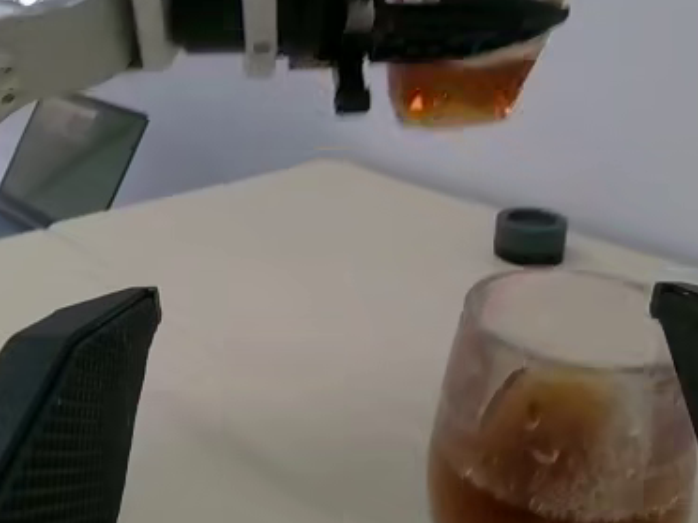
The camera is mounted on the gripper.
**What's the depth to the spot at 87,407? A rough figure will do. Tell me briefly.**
I'd estimate 3 inches.

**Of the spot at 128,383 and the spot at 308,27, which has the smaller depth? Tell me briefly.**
Closer: the spot at 128,383

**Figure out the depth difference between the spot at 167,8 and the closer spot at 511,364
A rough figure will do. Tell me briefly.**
Roughly 2 inches.

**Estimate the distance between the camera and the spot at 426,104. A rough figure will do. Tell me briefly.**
11 inches from the camera.

